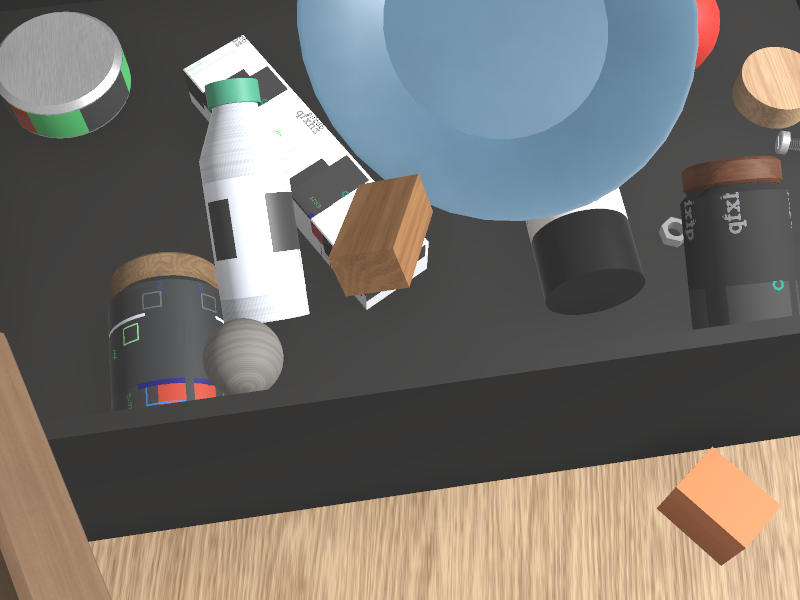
more remote of the nut seen at (668, 236) and the block seen at (381, 236) = The nut
straight-line distance the jar seen at (738, 242) to the point at (651, 520) = 16.5 cm
the nut seen at (668, 236) ↔ the block seen at (381, 236) distance = 23.5 cm
measured depth of the ball seen at (242, 357) = 53.5 cm
the ball seen at (242, 357)–the point at (579, 443) distance = 18.5 cm
